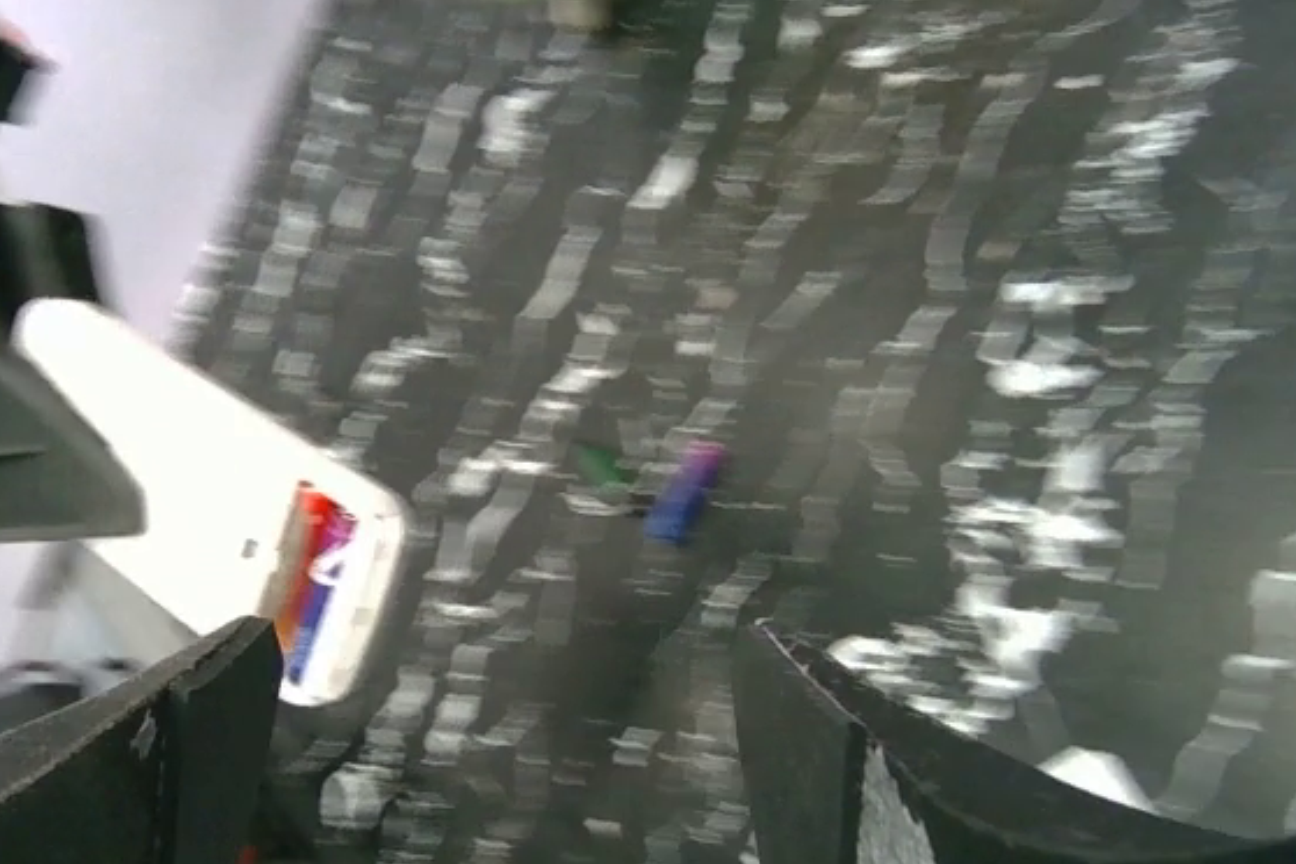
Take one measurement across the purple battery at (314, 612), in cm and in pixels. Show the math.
Actual size ≈ 4.1 cm
Endpoints: (294, 682), (343, 512)
Apparent size = √((343 - 294)² + (682 - 512)²) = 177 px
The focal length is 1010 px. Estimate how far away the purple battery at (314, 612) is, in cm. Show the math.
Distance = focal length × actual size / apparent size = 1010 × 4.1 / 177 = 23.4 cm
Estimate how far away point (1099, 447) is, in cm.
30.7
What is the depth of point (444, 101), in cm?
56.6
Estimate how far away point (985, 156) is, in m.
0.351
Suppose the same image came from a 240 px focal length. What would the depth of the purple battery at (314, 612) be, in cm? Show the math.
Distance = focal length × actual size / apparent size = 240 × 4.1 / 177 = 5.6 cm
